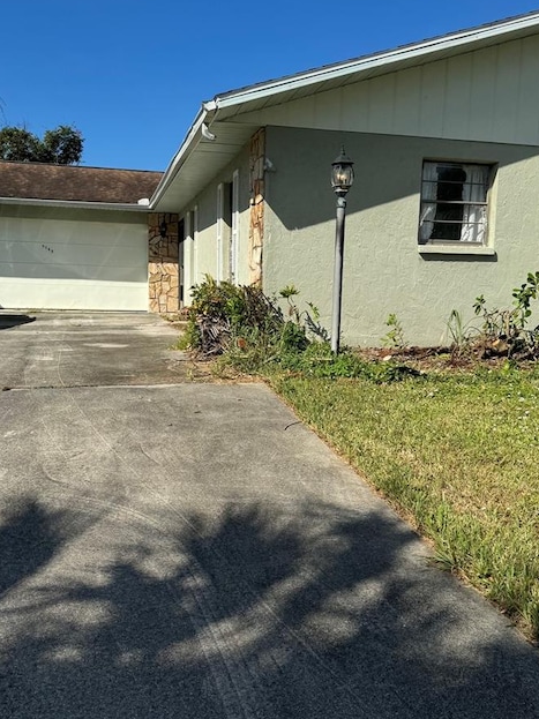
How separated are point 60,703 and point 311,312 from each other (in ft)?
22.4

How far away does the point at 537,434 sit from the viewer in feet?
16.0

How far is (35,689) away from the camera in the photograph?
7.29ft

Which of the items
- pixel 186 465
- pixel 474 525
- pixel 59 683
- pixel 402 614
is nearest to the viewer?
pixel 59 683

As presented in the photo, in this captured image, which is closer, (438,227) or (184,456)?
(184,456)

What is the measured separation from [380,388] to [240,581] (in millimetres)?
3634

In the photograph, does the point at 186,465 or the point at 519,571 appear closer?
the point at 519,571

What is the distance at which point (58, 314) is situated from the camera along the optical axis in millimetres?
15195

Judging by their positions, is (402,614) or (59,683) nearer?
(59,683)

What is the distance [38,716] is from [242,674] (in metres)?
0.68

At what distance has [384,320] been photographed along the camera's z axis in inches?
350

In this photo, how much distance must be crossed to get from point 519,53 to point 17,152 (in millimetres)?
31209

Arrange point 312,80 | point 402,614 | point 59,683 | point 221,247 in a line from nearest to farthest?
point 59,683, point 402,614, point 312,80, point 221,247

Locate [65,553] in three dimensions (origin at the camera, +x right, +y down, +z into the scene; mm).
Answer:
(-966, 917, 3152)

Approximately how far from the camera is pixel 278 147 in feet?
27.1

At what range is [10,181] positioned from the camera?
16358mm

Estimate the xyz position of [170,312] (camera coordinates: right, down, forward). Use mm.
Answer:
(-2492, -1189, 16752)

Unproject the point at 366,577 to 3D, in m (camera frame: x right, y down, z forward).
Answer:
(0.44, 0.99, 3.01)

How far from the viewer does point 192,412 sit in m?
5.55

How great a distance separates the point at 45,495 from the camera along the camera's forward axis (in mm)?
3808

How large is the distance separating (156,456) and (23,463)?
2.76 ft

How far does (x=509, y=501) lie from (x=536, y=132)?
278 inches

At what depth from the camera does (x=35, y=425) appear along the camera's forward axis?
510cm
